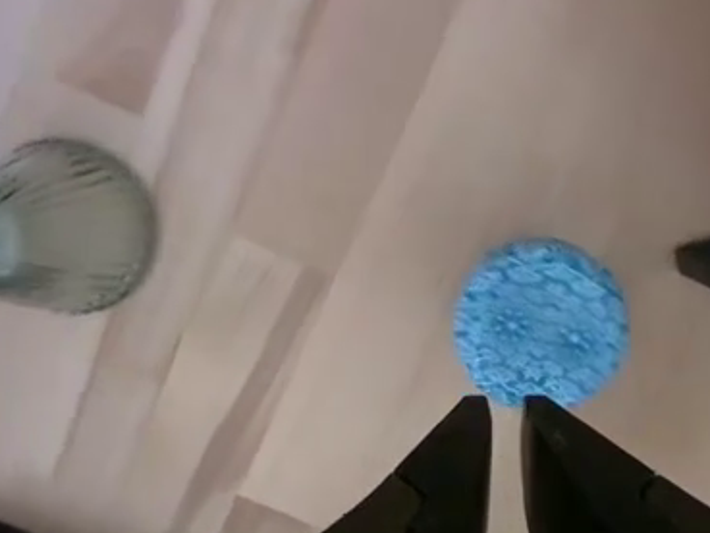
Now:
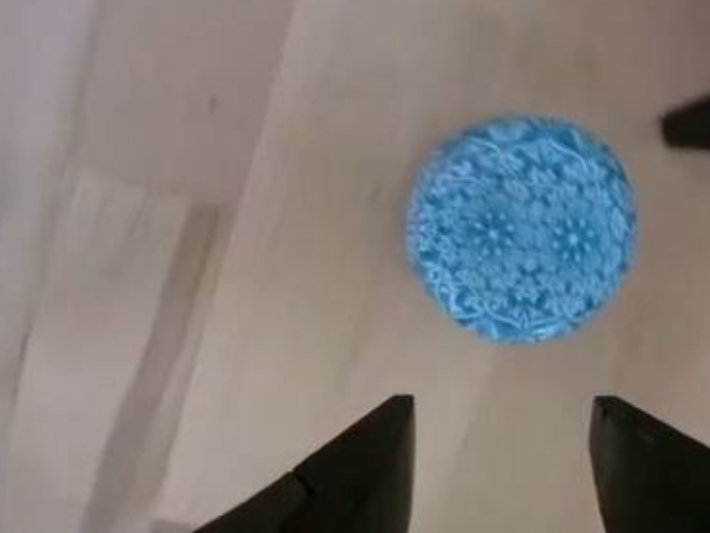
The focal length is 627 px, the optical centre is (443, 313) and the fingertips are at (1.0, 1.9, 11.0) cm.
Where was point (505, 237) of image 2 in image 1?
[520, 329]
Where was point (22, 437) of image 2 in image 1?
[161, 417]
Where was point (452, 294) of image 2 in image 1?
[474, 365]
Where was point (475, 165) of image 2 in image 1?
[503, 274]
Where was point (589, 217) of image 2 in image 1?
[589, 323]
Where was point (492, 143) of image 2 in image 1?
[518, 260]
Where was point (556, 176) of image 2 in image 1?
[566, 290]
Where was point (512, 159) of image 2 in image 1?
[532, 273]
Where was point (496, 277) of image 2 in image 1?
[510, 357]
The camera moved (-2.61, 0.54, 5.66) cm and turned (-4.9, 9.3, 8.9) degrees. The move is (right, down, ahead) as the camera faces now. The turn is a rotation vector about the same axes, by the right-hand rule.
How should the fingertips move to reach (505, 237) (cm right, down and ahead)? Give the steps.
Match in image 1: (520, 329)
Lens distortion: small
Corrected for the turn = (520, 329) rotated by (4.9, -9.3, -8.9) degrees = (416, 271)
Disparity in x = 416 - 505 = -89 px
Pixels from centre = 416 - 443 = -27 px
Depth = (focal length * move right - pixels from centre * move ahead) / disparity = (627 * (-2.61) - (-27) * 5.66) / (-89) = (-1636.47 - (-152.82)) / (-89) = -1483.65 / (-89) = 16.7 cm
Right of the camera = (x - centre x) * depth / focal length = (505 - 443) * 16.7 / 627 = 1.7 cm
Down from the camera = (y - centre y) * depth / focal length = (237 - 313) * 16.7 / 627 = -2.0 cm
Offset = (right, down, depth) - fingertips = (1.7, -2.0, 16.7) - (1.0, 1.9, 11.0) = (0.7, -3.9, 5.7) cm
Between the fingers? no
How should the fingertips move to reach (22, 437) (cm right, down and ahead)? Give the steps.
Match in image 1: (161, 417)
Lens distortion: small
Corrected for the turn = (161, 417) rotated by (4.9, -9.3, -8.9) degrees = (51, 423)
Disparity in x = 51 - 22 = 29 px
Pixels from centre = 51 - 443 = -392 px
Depth = (focal length * move right - pixels from centre * move ahead) / disparity = (627 * (-2.61) - (-392) * 5.66) / 29 = (-1636.47 - (-2218.72)) / 29 = 582.25 / 29 = 20.1 cm
Right of the camera: about -13.7 cm
Down from the camera: about 4.0 cm
Offset = (right, down, depth) - fingertips = (-13.7, 4.0, 20.1) - (1.0, 1.9, 11.0) = (-14.7, 2.1, 9.1) cm
Between the fingers? no
